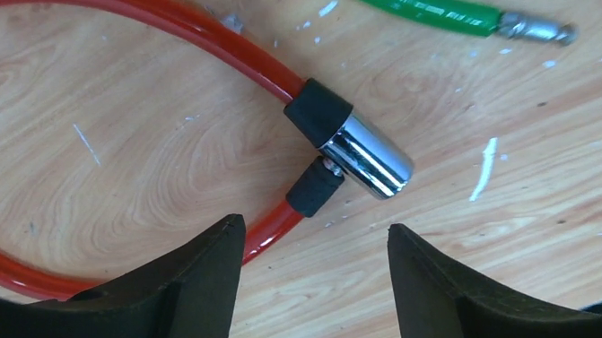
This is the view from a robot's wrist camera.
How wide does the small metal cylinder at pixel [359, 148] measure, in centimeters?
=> 2.2 centimeters.
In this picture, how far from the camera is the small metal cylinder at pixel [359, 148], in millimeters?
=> 162 millimeters.
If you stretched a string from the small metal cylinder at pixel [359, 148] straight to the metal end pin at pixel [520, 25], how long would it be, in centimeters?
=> 8.1 centimeters.
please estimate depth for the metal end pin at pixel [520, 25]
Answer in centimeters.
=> 15.4 centimeters.
